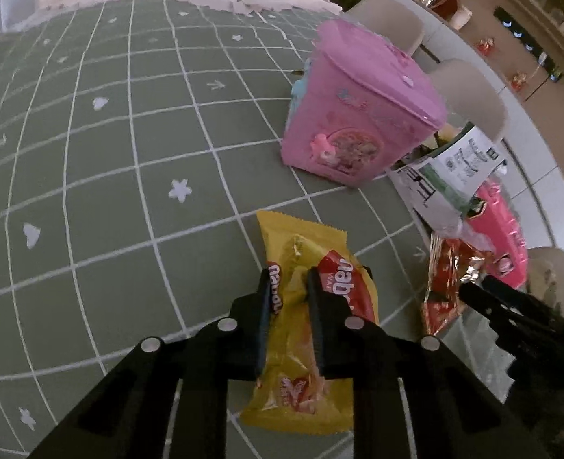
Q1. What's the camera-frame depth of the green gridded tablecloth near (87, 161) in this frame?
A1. Roughly 11.5 cm

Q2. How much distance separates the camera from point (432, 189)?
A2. Roughly 17.9 cm

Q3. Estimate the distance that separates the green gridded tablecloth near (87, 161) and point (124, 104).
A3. Roughly 5.4 cm

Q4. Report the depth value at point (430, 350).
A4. Roughly 6.1 cm

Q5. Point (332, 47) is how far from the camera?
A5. Roughly 9.0 cm

